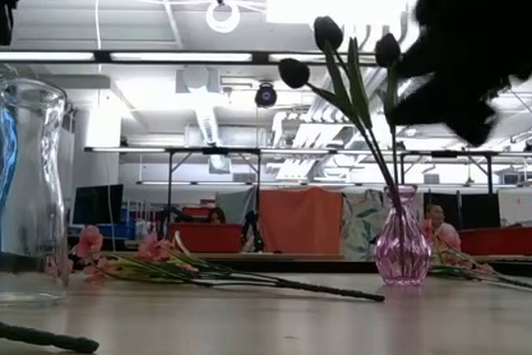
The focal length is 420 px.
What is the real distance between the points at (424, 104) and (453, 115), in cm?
2.2
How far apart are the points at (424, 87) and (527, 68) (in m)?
0.066
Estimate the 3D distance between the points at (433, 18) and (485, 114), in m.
0.094
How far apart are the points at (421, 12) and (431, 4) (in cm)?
1.2
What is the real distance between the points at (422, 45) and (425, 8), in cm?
9.9
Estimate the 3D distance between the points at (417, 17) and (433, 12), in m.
0.014
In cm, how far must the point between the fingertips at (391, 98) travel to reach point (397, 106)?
2.3
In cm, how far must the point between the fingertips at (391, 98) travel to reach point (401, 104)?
2.5
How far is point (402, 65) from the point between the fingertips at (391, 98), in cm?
2.6
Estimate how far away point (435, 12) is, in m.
0.333
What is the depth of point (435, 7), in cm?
33.0
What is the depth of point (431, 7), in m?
0.332
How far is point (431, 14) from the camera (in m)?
0.337
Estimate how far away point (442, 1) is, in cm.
32.3
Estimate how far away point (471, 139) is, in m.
0.357
